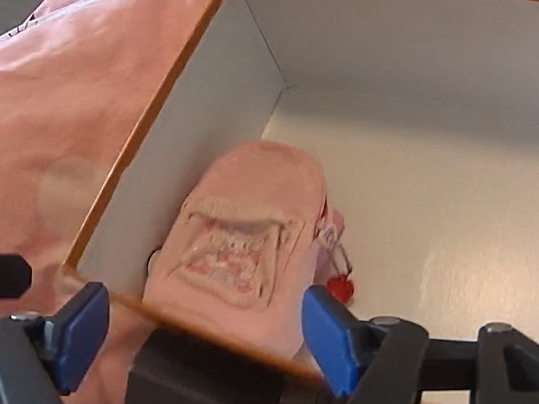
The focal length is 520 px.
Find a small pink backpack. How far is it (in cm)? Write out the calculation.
Location: (243, 239)
Edges: (177, 214), (319, 265)
Apparent size = √((319 - 177)² + (265 - 214)²) = 151 px
Physical size ≈ 8.7 cm
Depth = focal length × physical size / apparent size = 520 × 8.7 / 151 = 30.0 cm
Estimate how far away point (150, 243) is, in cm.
29.6
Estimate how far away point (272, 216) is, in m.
0.270
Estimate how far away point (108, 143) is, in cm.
35.1
